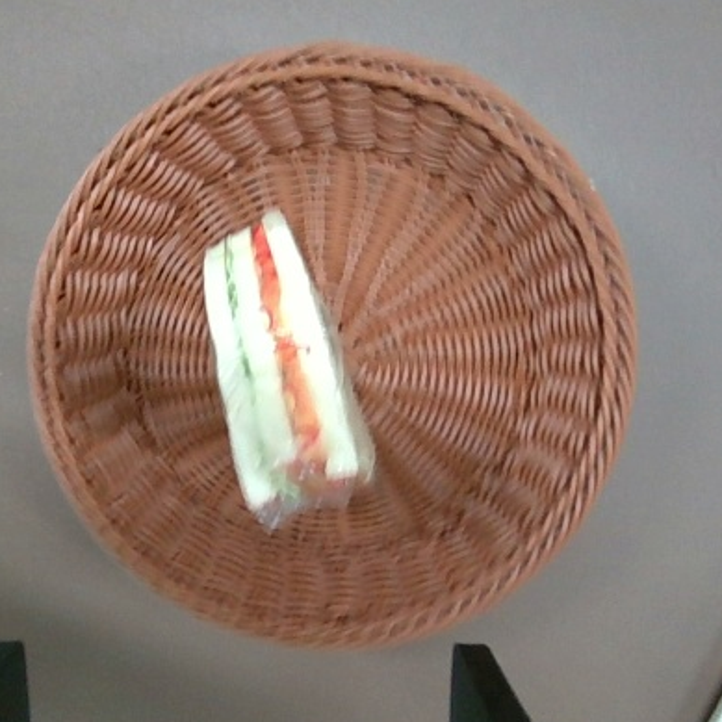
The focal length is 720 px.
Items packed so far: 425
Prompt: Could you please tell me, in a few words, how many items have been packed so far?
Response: 425 items

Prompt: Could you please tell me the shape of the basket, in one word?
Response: Round

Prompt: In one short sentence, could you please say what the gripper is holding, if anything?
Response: The gripper isn't holding anything.

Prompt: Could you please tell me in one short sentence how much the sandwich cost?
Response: I'm sorry, but I can't tell the sandwich's price from this photo.

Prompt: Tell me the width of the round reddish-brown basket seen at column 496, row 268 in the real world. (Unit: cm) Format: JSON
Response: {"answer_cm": 28.9}

